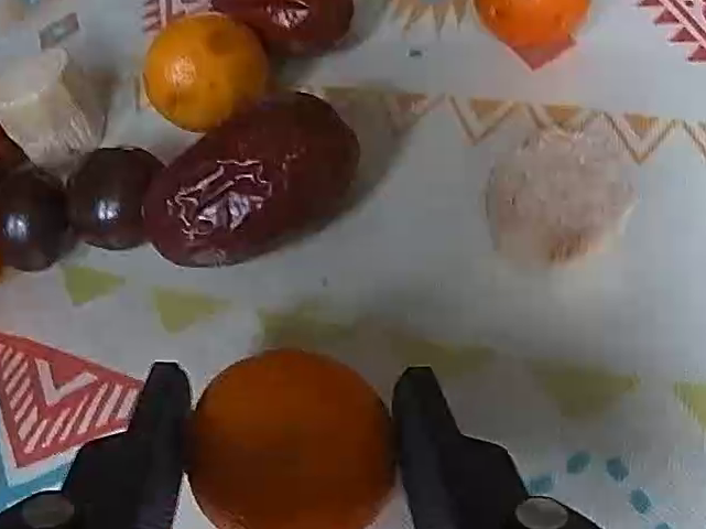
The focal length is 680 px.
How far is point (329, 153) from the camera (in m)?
0.146
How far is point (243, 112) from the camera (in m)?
0.152
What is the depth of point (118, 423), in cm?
14.5
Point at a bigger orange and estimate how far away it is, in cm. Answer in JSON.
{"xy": [293, 439], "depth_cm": 10.1}
